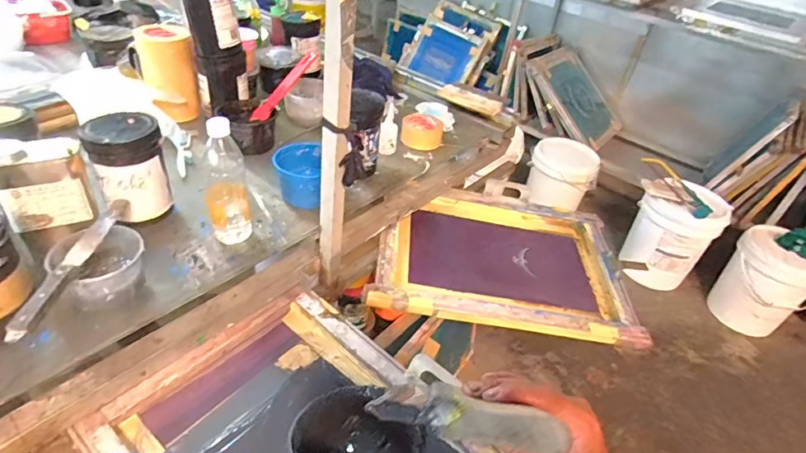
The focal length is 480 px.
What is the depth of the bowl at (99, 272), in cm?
69.1
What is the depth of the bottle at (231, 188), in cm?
77.9
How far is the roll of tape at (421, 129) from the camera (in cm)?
119.3
